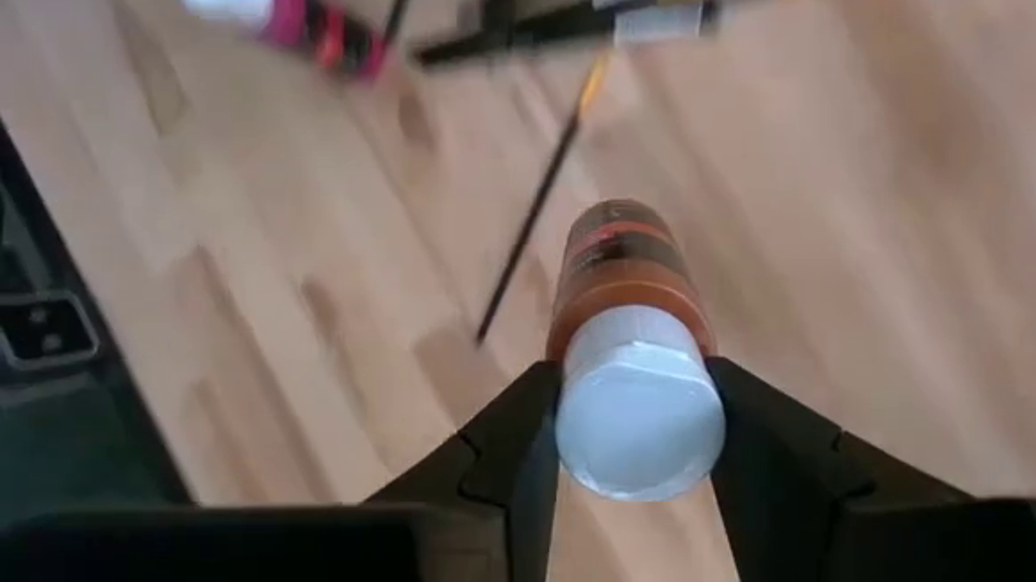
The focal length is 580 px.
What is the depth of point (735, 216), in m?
0.27
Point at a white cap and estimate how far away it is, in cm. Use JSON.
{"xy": [639, 420], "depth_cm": 8.5}
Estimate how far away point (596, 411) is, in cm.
8.5
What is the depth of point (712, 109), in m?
0.27
